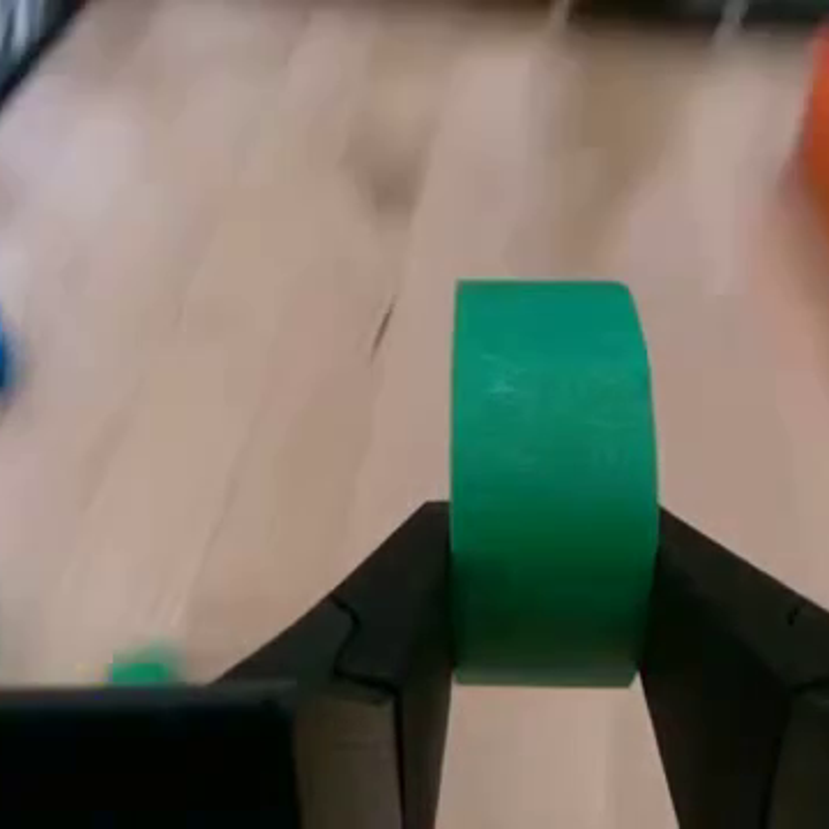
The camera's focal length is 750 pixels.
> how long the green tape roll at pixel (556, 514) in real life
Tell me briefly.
I'd say 52 millimetres.
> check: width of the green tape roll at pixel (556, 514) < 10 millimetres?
no
